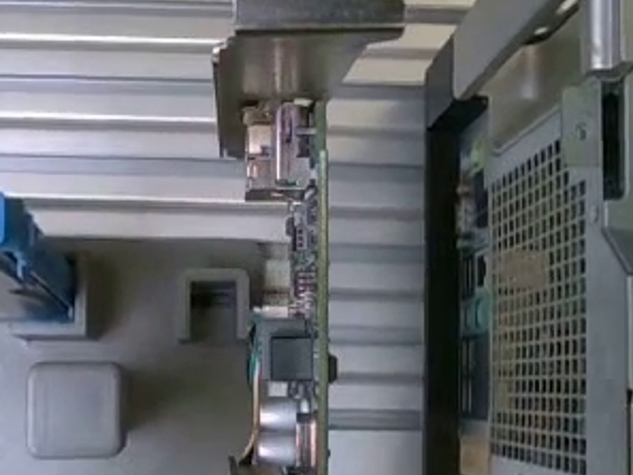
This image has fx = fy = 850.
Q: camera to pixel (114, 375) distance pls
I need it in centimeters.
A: Estimated at 24.6 centimeters.
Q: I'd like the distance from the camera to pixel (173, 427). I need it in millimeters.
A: Around 378 millimeters.
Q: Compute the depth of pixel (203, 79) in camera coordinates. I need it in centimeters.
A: Somewhere near 41.6 centimeters.
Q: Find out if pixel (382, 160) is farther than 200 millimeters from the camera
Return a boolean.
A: true
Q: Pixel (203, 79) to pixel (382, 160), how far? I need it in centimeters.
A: approx 9.5 centimeters
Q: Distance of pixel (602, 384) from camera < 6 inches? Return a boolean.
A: false
